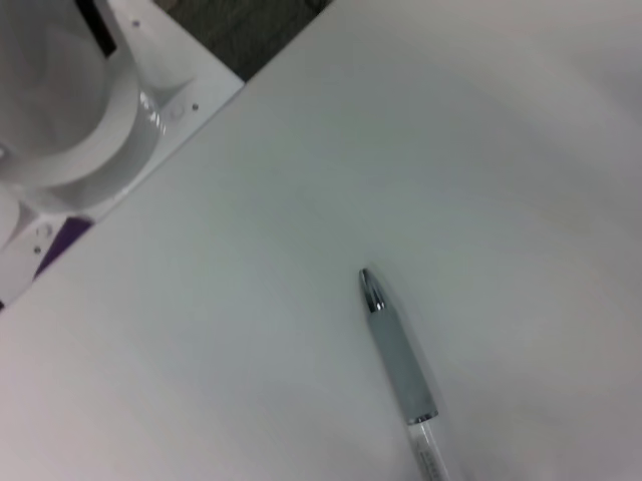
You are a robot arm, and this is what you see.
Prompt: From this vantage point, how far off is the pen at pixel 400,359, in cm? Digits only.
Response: 21.1

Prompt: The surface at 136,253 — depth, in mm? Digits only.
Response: 218

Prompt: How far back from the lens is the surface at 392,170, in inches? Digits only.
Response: 9.2

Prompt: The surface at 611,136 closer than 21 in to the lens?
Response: Yes

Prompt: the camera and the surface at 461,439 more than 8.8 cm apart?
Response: Yes

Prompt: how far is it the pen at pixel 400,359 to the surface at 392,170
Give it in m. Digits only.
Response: 0.072

